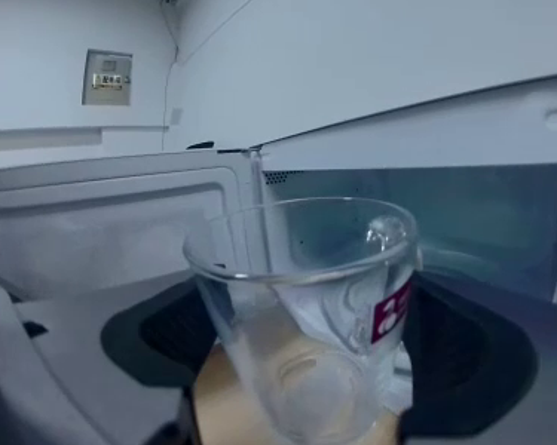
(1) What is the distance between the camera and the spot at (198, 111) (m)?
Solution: 1.749 m
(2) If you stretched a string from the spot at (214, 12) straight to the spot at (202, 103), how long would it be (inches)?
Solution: 31.8 in
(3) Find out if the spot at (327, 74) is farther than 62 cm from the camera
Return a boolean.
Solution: true
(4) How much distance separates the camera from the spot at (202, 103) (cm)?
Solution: 167.1 cm
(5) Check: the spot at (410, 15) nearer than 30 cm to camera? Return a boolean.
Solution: false
